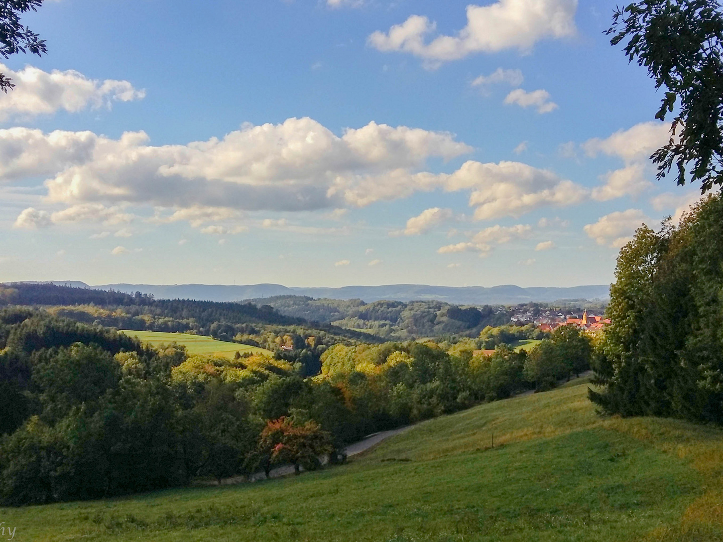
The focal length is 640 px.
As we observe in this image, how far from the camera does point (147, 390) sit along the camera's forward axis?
148 feet

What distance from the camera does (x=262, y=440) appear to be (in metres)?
46.0

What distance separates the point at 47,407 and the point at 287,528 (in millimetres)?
30750

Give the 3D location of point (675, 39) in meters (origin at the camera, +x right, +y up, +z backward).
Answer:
(4.09, 3.01, -8.14)

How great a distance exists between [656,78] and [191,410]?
44.6m

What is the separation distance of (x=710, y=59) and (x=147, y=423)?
41175 mm

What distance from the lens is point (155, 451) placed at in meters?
41.8

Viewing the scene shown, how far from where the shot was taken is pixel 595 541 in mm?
13841

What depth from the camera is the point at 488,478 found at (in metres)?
25.1

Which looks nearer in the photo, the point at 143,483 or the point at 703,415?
the point at 703,415

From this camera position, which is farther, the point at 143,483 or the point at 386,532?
the point at 143,483

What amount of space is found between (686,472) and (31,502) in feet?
113

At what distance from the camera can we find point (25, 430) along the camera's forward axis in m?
40.9

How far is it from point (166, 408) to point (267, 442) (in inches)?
288

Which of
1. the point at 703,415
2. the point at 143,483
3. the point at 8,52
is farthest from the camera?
the point at 143,483

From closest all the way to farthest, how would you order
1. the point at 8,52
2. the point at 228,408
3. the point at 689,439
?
the point at 8,52 < the point at 689,439 < the point at 228,408

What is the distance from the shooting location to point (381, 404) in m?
78.6

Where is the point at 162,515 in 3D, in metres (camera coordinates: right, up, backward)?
(-7.33, -9.05, -24.01)

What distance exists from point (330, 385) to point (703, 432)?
1636 inches

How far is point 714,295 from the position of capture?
99.9 ft

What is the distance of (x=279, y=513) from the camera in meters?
22.2

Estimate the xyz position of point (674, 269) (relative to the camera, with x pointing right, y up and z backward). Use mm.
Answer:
(18640, 102, -37129)

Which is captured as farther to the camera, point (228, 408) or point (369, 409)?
point (369, 409)
